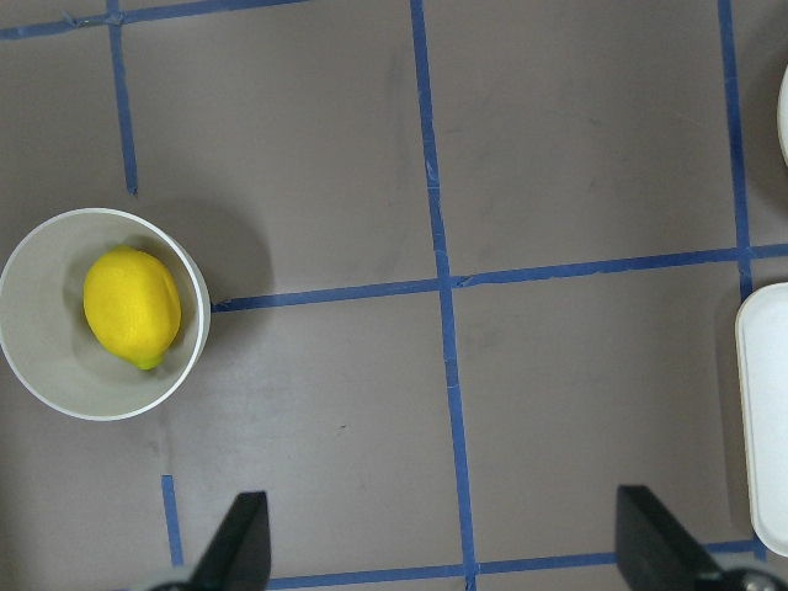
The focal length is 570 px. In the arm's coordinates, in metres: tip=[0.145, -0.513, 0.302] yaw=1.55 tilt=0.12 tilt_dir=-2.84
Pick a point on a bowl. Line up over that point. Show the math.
Bowl: pixel (49, 368)
Where the gripper would land: (427, 366)
Error right in the image ≈ -0.287 m
Error up in the image ≈ 0.009 m
Image right, in the arm's axes = (cos(yaw), sin(yaw)) = (cos(1.55), sin(1.55)) = (0.021, 1.000)
Image up, in the arm's axes = (-sin(yaw), cos(yaw)) = (-1.000, 0.021)
Move = error right × image right + error up × image up = -0.287 × (0.021, 1.000) + 0.009 × (-1.000, 0.021) = (-0.015, -0.287) m
Goal = tip + move = (0.145, -0.513) + (-0.015, -0.287) = (0.130, -0.800) m
Distance to move = √((-0.015)² + (-0.287)²) = 0.287 m
Already lined up (within 0.02 m)? 0.287 ≥ 0.02, so no
